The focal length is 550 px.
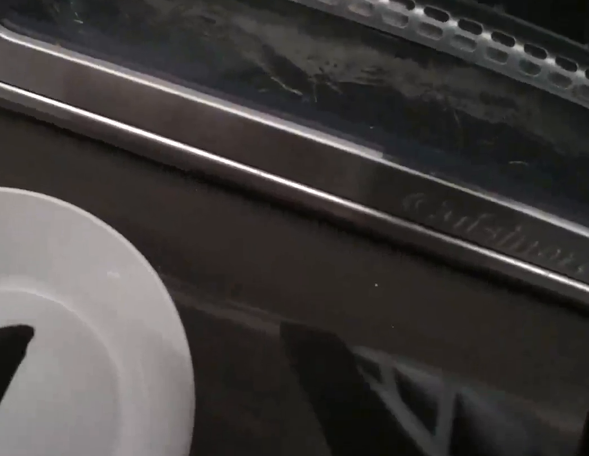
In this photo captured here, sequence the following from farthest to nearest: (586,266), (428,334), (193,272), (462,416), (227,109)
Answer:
(428,334) > (193,272) > (586,266) > (227,109) > (462,416)

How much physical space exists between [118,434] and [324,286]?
0.096 metres

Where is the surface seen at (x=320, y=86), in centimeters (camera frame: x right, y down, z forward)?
(1.2, -5.4, 21.3)

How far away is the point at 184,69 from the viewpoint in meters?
0.155

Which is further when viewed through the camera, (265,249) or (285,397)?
(265,249)

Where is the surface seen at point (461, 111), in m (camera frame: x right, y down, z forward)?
(0.066, -0.045, 0.225)

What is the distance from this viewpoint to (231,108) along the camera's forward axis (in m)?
0.155

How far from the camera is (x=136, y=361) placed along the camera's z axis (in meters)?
0.174

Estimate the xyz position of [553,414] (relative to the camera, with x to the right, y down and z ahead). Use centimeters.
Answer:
(10.4, 7.4, 23.0)

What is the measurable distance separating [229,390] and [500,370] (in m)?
0.110

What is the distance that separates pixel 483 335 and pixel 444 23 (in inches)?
4.85

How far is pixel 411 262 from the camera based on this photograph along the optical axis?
241 mm

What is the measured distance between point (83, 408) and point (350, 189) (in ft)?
0.365

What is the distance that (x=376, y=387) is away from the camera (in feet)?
0.342

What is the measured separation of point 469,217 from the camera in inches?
6.87

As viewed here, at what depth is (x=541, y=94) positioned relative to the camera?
0.735ft

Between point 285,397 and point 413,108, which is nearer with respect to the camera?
point 285,397

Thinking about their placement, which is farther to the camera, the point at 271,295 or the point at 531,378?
the point at 531,378

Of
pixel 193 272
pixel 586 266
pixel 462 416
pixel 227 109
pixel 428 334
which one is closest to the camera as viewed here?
pixel 462 416

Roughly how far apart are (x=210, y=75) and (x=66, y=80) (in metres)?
0.045

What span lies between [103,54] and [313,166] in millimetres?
71

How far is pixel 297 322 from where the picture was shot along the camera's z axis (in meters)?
0.213

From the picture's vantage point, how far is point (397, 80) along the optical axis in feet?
0.721
